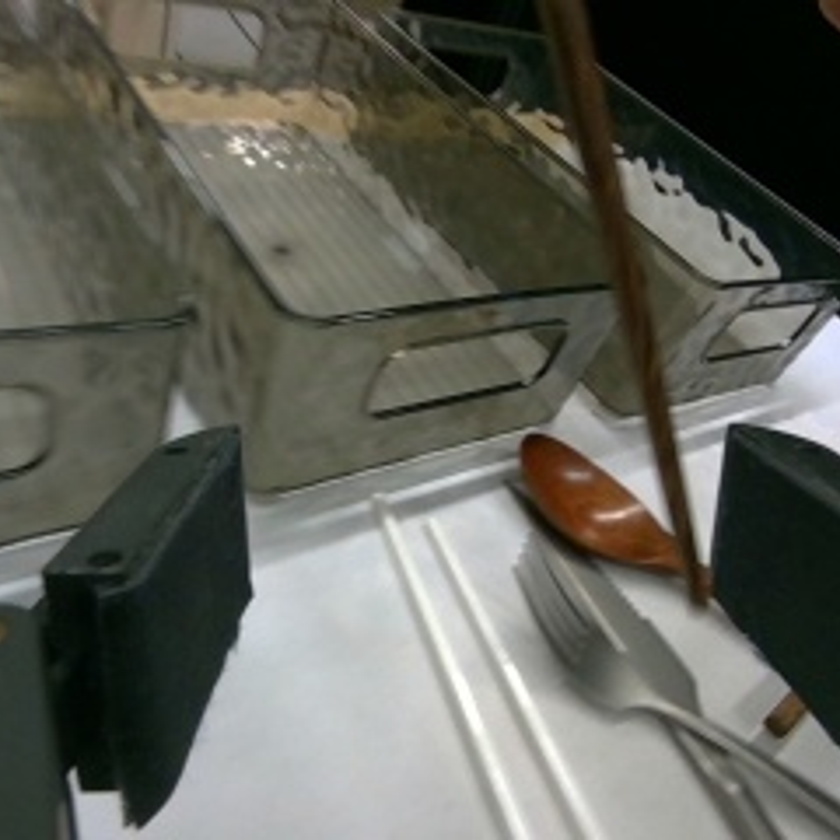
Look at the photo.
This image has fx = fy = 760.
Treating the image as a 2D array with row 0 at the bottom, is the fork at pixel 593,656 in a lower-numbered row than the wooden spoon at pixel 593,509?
yes
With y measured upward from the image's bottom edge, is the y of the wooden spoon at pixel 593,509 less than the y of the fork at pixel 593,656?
no
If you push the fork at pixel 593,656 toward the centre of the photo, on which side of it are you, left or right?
right
